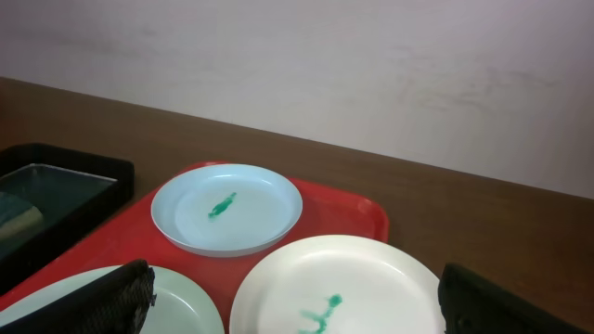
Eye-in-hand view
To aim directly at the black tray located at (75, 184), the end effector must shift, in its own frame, down.
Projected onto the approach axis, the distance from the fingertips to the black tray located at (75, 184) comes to 289 mm.
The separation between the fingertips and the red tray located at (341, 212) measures 337 mm.
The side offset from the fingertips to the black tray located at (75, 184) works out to 303 mm left.
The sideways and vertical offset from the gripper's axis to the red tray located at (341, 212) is 64 mm right and 165 mm down.
